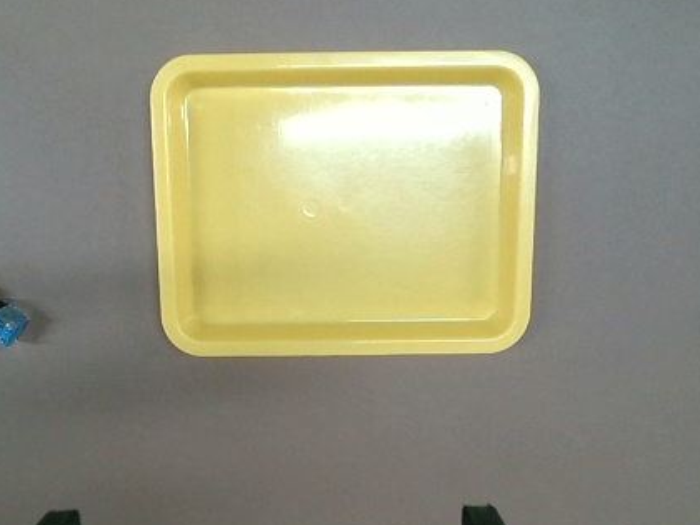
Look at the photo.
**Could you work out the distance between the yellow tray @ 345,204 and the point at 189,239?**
approx. 5.8 inches

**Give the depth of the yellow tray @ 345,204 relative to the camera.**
approx. 23.4 inches

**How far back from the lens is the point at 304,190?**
approx. 23.2 inches

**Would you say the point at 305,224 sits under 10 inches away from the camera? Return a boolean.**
false

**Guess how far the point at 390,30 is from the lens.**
approx. 22.6 inches

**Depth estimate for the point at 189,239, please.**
approx. 23.1 inches

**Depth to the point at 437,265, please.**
approx. 23.8 inches

